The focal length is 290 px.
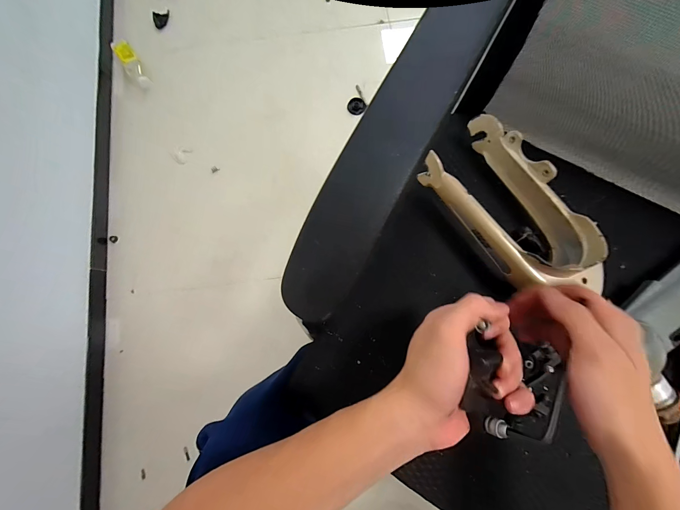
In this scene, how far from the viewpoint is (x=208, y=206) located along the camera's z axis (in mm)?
899

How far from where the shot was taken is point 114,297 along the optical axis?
809 mm

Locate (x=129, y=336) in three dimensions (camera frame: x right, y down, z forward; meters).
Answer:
(-0.592, 0.228, 0.824)

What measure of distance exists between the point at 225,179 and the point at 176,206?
162 millimetres

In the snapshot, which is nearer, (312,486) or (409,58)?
(409,58)

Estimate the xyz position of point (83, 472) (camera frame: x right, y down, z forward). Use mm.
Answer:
(-577, 489, 659)

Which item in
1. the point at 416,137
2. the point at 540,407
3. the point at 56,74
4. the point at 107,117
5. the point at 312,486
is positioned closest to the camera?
the point at 416,137

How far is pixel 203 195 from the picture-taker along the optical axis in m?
0.888

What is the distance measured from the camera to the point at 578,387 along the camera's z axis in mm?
198

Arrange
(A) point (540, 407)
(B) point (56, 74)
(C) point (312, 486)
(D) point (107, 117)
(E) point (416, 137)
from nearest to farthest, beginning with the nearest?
1. (E) point (416, 137)
2. (C) point (312, 486)
3. (A) point (540, 407)
4. (B) point (56, 74)
5. (D) point (107, 117)

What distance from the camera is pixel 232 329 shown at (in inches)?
39.14

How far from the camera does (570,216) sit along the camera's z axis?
1.030 ft

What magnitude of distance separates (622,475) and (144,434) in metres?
1.018

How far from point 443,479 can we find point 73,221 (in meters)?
0.926

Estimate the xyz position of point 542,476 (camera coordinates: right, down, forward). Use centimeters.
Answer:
(21.1, 23.1, 30.6)

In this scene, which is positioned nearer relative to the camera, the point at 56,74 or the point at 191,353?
the point at 56,74

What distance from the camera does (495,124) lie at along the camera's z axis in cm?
33.7

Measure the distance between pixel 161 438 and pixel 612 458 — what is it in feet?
3.335

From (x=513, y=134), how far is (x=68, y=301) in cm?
93.0

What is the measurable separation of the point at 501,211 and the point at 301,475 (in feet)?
1.167

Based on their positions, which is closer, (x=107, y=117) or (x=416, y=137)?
(x=416, y=137)

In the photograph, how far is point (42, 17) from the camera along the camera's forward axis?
2.343 feet

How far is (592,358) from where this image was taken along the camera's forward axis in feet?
0.632
